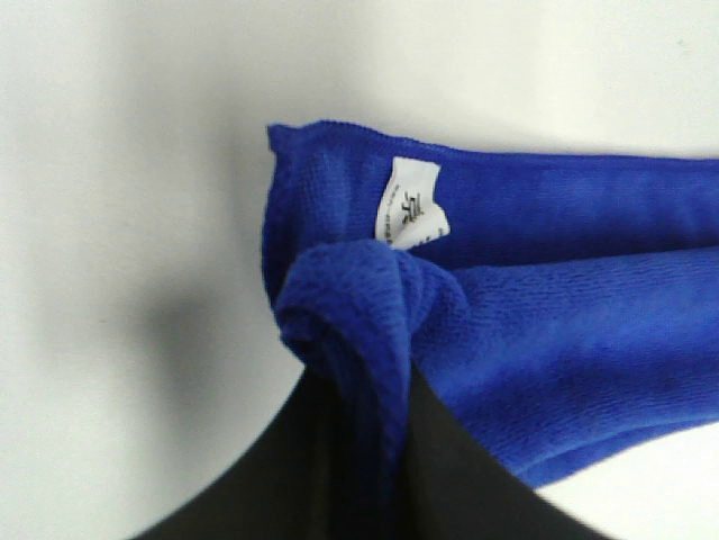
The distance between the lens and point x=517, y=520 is 0.062 m.
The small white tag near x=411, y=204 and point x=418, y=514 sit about 0.136 m from each other.
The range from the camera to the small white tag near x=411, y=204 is 0.193 m.
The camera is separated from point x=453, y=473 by 0.074 m.
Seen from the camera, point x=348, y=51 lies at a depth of 0.188 m.
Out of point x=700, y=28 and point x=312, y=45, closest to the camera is point x=312, y=45.
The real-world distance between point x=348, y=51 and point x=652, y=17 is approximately 0.123 m.
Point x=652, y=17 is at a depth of 0.217 m.
